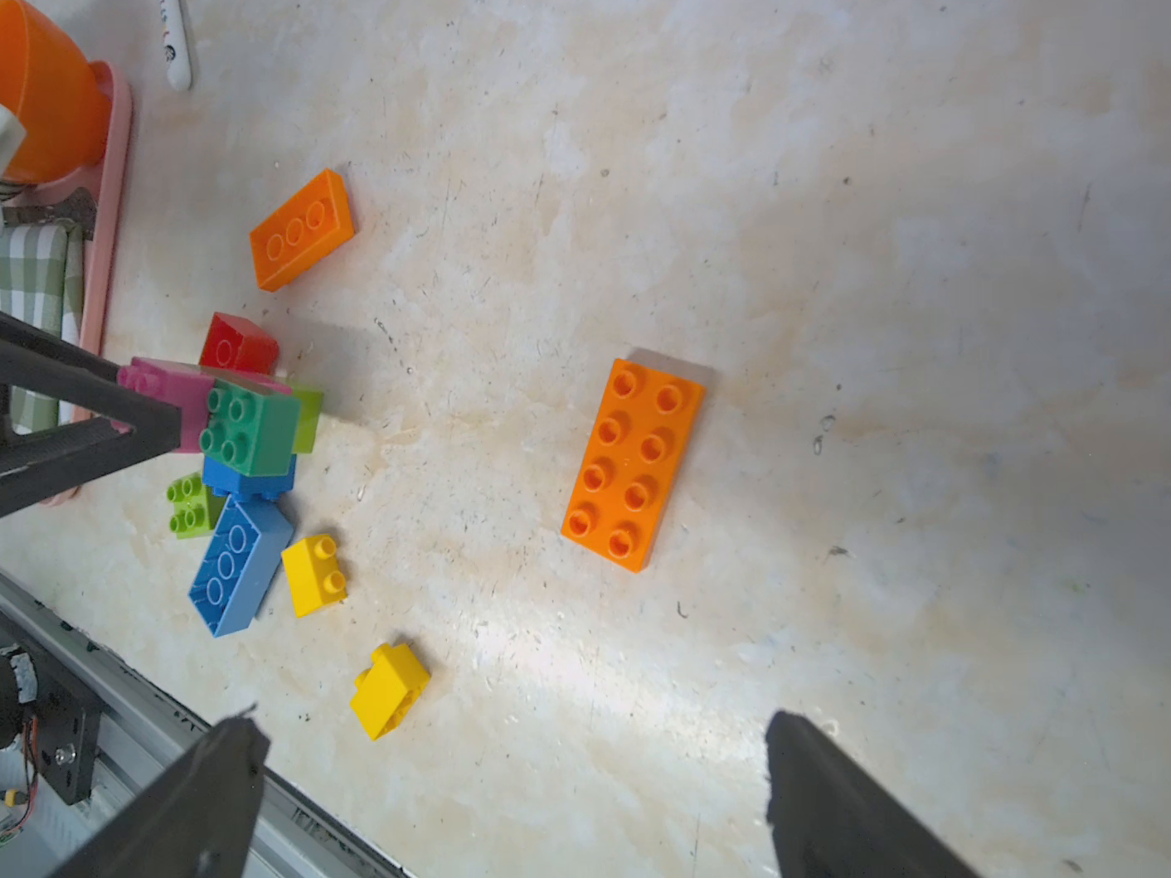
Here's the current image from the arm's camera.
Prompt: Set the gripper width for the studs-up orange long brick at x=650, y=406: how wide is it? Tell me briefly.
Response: About 1.2 inches, judging by the image.

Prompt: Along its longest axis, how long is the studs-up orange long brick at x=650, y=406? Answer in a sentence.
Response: I make the studs-up orange long brick at x=650, y=406 about 2.4 inches.

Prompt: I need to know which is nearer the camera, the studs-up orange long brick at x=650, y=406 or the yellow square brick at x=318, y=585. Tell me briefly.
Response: the studs-up orange long brick

